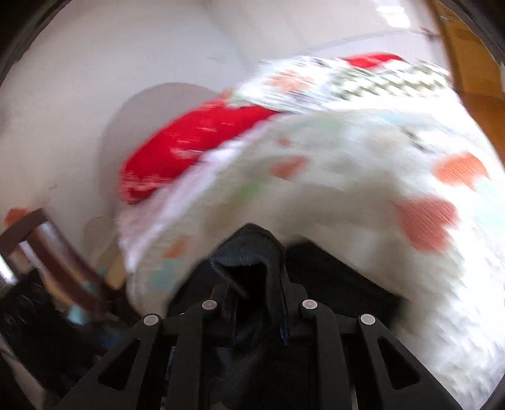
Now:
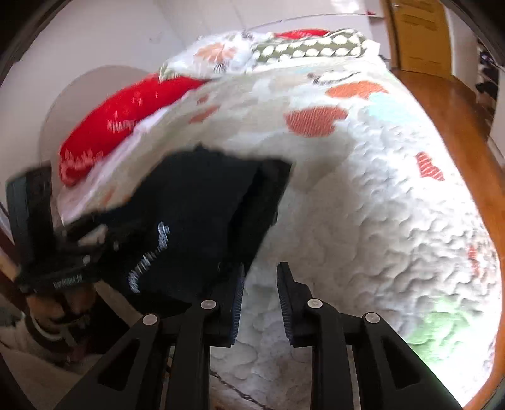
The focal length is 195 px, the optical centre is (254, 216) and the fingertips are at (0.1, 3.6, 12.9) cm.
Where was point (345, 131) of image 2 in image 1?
[464, 252]
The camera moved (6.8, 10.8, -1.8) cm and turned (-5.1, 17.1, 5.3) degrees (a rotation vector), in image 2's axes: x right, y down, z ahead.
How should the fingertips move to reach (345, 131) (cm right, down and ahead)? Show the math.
Same point in image 1: (464, 252)
Lens distortion: too large to triangulate
Depth ~ 21.2 cm
Right of the camera ~ 11.5 cm
Down from the camera ~ -10.9 cm
From the fingertips = (right, down, depth) - fingertips = (11.5, -10.9, 21.2) - (0.1, 3.6, 12.9) = (11.4, -14.5, 8.3) cm
If I closed now, would that point be between the fingertips? no
